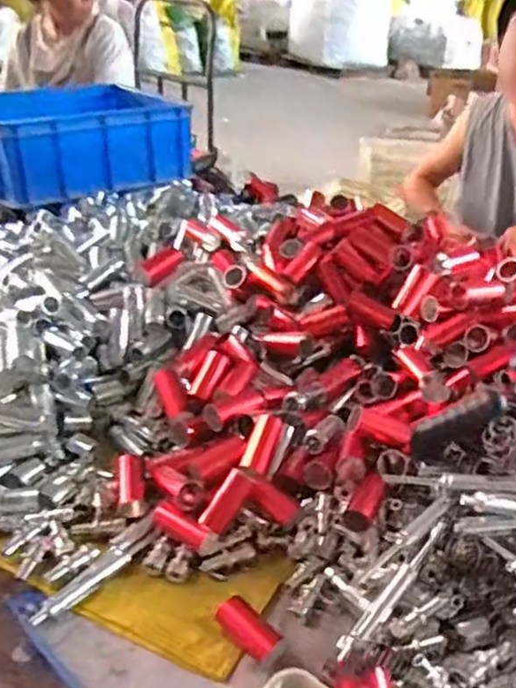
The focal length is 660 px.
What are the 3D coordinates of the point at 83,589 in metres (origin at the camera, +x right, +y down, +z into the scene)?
(-0.160, 0.227, 0.600)

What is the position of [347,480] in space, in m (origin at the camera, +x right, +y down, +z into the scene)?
(0.092, 0.141, 0.658)

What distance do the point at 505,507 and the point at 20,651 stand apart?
43.6cm

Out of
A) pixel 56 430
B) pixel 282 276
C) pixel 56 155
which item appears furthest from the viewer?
pixel 56 155

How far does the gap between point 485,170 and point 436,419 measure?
3.958ft

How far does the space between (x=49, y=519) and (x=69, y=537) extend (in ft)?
0.11

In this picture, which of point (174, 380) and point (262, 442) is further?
point (174, 380)

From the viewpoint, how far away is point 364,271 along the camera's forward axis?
92.7 cm

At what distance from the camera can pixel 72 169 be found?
123.9 cm

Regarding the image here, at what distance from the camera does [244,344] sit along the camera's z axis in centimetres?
85.0

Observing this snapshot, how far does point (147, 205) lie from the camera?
1.17 meters

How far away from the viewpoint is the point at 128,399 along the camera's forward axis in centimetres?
86.1

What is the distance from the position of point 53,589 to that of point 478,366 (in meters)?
0.51

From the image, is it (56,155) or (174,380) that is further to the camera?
(56,155)

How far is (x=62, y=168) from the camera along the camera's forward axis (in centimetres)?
122.2

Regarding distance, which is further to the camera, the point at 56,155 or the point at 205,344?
the point at 56,155

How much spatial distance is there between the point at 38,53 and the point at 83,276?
1574mm

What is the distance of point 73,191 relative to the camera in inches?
49.78

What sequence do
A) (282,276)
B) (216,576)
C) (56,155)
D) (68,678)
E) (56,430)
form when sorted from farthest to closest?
(56,155) > (282,276) > (56,430) > (216,576) > (68,678)

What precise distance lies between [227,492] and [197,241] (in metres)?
0.48

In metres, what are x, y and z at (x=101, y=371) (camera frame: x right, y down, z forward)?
(-0.194, 0.037, 0.845)

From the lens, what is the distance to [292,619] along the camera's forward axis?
577 millimetres

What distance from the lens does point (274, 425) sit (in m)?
0.69
